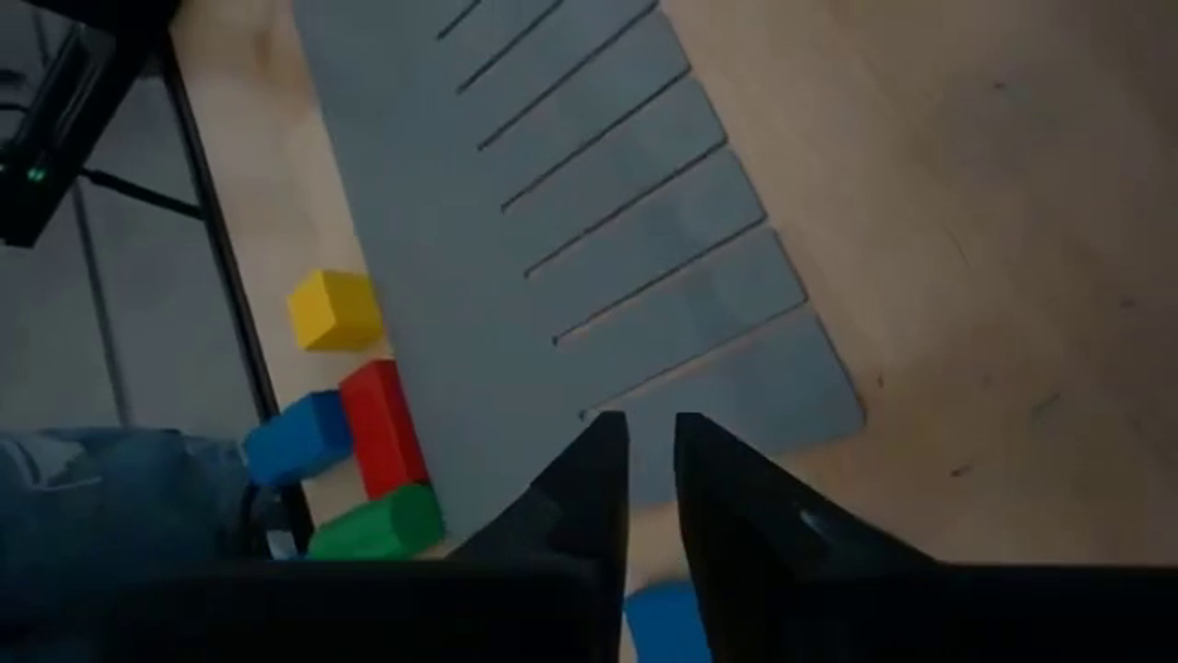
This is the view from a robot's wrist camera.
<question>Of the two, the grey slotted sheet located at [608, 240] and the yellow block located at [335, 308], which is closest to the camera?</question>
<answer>Going with the grey slotted sheet.</answer>
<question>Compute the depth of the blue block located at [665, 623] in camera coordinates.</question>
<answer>Looks like 20.8 cm.</answer>
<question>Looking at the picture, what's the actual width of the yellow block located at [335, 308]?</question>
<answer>Something like 4.3 cm.</answer>
